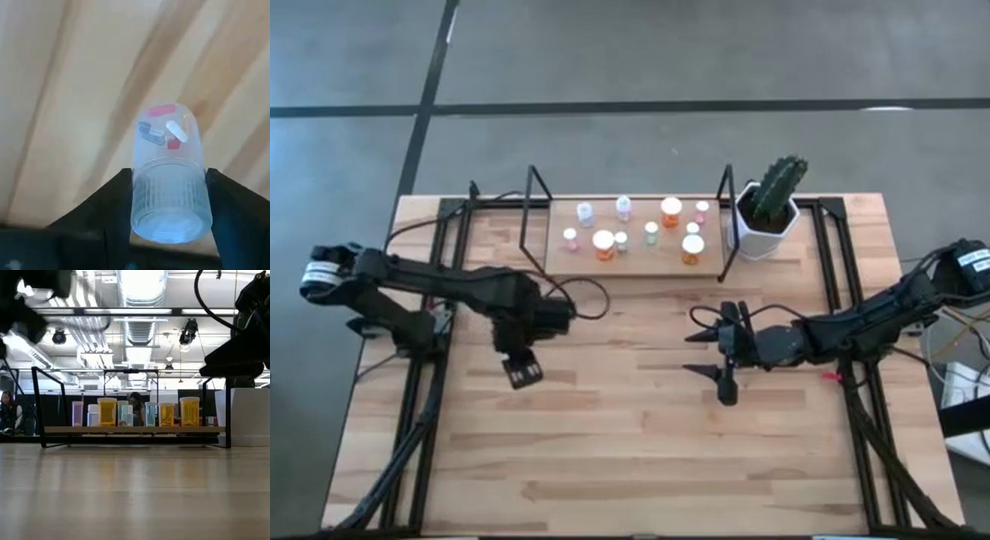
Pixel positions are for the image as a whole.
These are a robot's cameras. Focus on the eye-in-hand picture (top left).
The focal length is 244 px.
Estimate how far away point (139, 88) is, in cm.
21.0
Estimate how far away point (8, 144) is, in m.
0.216
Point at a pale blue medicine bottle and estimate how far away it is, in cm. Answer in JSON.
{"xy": [166, 176], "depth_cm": 9.4}
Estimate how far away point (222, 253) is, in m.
0.084
